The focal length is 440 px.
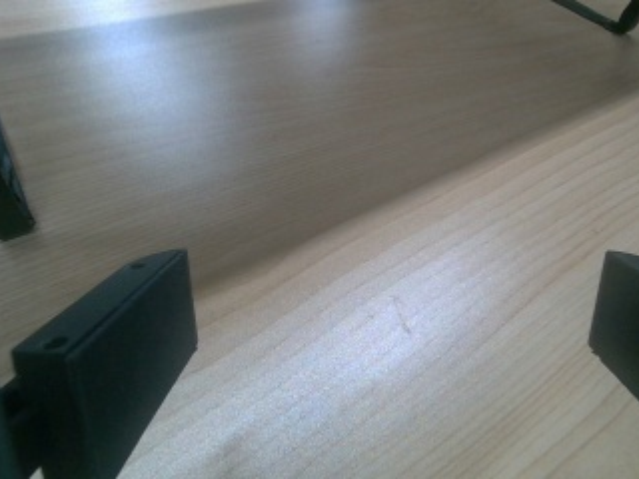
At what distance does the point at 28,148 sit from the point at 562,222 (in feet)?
0.802

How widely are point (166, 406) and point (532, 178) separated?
19.2 cm

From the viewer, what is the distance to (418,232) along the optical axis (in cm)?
18.6

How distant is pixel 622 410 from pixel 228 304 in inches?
5.58

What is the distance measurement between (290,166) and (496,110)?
0.440ft

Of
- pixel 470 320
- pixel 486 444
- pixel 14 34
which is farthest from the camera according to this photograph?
pixel 14 34

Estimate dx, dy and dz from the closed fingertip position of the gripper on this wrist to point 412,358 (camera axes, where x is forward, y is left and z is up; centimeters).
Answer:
(3.6, -1.3, -3.4)

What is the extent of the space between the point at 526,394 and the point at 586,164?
0.481 feet

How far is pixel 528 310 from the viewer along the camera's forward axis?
0.163m

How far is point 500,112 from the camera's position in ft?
0.822

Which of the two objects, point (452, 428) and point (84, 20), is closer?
point (452, 428)

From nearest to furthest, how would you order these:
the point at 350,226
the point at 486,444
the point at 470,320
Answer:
the point at 486,444, the point at 470,320, the point at 350,226

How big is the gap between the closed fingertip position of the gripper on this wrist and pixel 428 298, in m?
0.059

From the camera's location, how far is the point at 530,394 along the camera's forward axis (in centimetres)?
14.2

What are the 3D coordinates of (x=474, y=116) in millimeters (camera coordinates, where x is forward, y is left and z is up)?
(245, -90, 71)

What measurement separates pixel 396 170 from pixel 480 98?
9.3 centimetres

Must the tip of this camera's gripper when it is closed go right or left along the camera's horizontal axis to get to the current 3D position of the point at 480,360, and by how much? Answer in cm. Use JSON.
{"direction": "right", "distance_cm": 3.8}

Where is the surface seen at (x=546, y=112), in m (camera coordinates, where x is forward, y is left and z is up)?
(0.255, -0.139, 0.078)

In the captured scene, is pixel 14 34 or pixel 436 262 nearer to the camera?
pixel 436 262

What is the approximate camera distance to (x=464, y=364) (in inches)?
5.82

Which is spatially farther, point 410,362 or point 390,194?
point 390,194

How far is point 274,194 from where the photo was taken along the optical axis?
19.5cm

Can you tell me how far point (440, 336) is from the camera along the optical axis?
0.155m

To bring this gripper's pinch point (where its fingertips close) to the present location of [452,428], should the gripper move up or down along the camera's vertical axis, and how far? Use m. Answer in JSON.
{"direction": "down", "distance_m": 0.052}

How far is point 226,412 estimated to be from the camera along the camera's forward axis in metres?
0.135

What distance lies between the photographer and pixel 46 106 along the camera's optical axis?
22.1cm

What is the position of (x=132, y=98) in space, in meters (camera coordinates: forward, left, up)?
(0.230, 0.095, 0.072)
